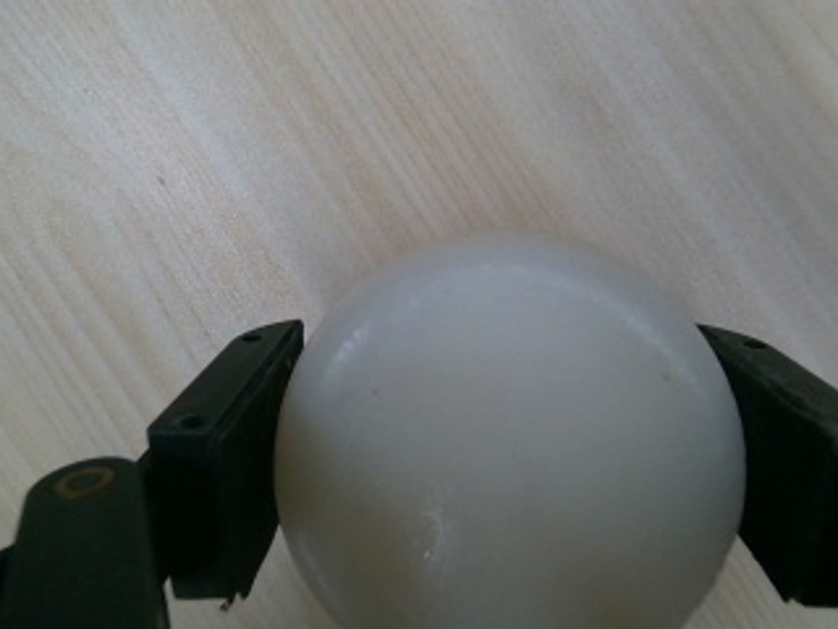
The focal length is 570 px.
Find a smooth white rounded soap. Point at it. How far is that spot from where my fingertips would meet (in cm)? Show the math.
Where the fingertips would meet: pixel (481, 347), depth ≈ 11.2 cm
Smooth white rounded soap: pixel (511, 454), depth ≈ 7.1 cm
Ahead = object depth − fingertip depth = 7.1 − 11.2 = -4.1 cm
Right of the fingertips ≈ 0.1 cm
Down from the fingertips ≈ 1.1 cm
Total distance = √(ahead² + right² + down²) = √((-4.1)² + 0.1² + 1.1²) = 4.2 cm
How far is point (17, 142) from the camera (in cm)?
12.5
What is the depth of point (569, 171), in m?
0.121
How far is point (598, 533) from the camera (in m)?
0.071
